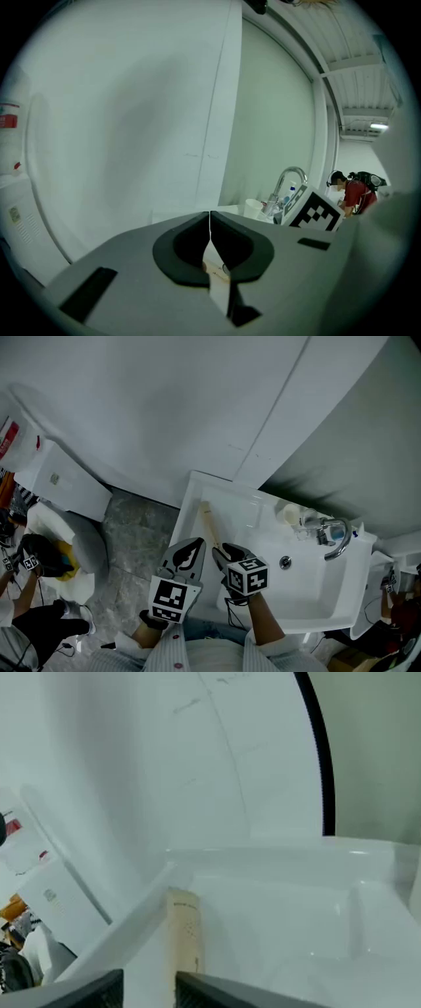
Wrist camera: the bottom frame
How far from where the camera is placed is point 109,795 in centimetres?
34.2

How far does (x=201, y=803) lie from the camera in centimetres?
27.3

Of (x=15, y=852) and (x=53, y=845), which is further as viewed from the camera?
(x=53, y=845)

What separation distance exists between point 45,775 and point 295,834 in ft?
2.203

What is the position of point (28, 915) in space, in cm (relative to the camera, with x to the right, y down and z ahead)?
(-125.5, 46.9, 71.1)

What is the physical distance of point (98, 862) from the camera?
52.4cm

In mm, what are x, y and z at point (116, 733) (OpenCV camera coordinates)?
(-144, -193, 262)

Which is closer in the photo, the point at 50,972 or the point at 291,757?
the point at 291,757

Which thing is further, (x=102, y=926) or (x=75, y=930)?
(x=102, y=926)

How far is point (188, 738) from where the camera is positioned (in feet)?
0.761

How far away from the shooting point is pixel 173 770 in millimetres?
264

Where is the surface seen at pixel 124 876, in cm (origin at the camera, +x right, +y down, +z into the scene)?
(-25.9, 10.5, 48.2)

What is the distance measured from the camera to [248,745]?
0.209 m

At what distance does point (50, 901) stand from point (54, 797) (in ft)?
1.603

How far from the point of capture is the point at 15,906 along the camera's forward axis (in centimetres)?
69.4

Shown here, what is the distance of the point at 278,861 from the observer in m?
0.221

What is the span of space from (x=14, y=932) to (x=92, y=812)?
1212mm

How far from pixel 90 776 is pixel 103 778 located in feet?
0.153

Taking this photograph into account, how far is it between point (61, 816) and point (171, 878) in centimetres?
53.4

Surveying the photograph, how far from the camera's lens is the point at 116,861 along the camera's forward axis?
18.16 inches

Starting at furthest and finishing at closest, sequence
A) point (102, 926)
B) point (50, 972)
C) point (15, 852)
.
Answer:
point (102, 926)
point (15, 852)
point (50, 972)

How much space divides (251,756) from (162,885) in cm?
21.1

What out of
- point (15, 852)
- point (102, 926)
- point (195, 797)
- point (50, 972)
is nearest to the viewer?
point (195, 797)
